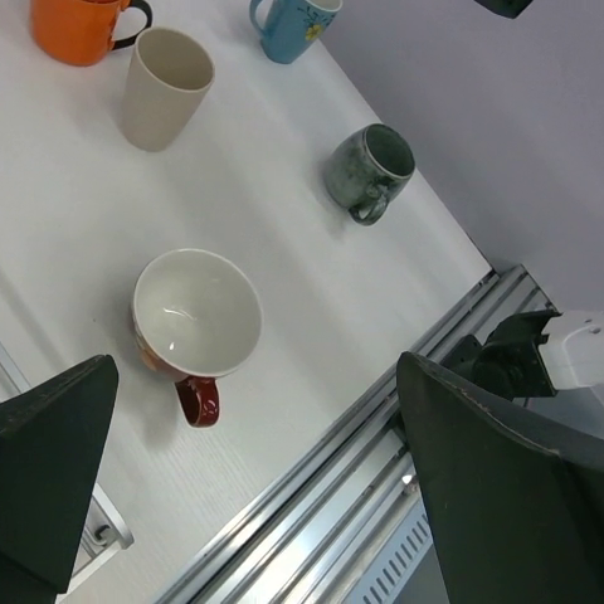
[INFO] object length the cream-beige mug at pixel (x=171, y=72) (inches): 4.6
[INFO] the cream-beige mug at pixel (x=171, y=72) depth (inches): 19.8
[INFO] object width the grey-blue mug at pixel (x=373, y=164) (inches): 4.3
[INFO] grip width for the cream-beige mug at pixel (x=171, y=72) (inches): 2.9
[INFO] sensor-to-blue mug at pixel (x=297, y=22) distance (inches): 24.7
